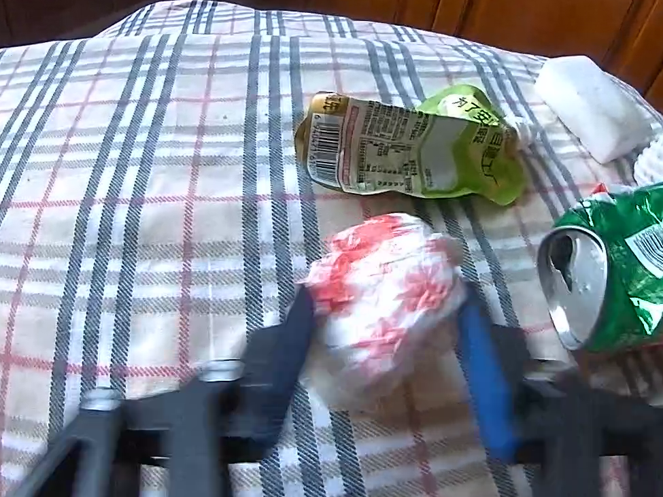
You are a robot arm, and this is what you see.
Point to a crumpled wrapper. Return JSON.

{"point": [386, 304]}

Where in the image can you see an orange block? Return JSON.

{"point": null}

